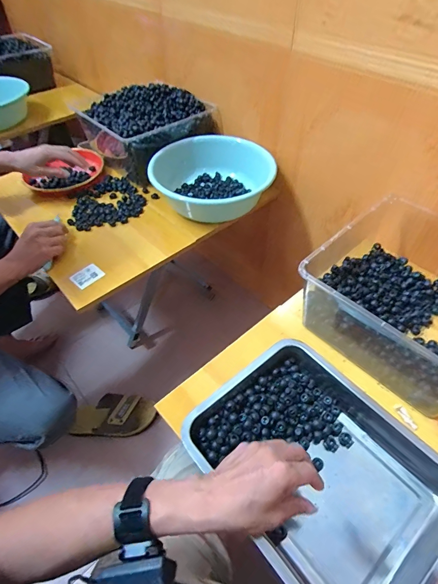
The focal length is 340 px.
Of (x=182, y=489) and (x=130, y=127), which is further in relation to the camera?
(x=130, y=127)

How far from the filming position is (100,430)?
947 millimetres

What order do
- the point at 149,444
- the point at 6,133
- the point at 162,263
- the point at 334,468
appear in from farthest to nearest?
the point at 6,133, the point at 149,444, the point at 162,263, the point at 334,468

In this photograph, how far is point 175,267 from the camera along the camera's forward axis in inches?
45.60

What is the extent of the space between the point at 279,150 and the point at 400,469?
0.726m

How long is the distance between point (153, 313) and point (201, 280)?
20.8 cm

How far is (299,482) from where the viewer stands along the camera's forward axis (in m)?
0.355

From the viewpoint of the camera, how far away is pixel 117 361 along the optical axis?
1.146 m

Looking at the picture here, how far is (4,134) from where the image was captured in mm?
1199

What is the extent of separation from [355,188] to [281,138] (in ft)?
0.753

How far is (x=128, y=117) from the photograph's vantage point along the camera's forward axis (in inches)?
37.06

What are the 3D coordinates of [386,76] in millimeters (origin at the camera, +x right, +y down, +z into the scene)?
(297, -381, 600)

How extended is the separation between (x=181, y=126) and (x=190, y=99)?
112 millimetres

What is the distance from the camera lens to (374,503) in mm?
442

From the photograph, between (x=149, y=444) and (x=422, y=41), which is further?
(x=149, y=444)

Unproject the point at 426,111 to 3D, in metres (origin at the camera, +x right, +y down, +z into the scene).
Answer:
(0.350, -0.305, 0.574)

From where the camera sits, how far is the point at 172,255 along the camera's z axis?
76.0 centimetres

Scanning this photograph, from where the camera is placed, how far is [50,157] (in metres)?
0.855

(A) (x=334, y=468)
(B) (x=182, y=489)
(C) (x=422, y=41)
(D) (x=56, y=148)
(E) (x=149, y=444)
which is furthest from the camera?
(E) (x=149, y=444)

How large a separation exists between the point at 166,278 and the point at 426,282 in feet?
2.523

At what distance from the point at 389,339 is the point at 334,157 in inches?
16.59

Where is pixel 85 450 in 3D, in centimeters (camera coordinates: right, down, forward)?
(-37.0, 44.0, 93.9)

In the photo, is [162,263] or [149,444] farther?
[149,444]
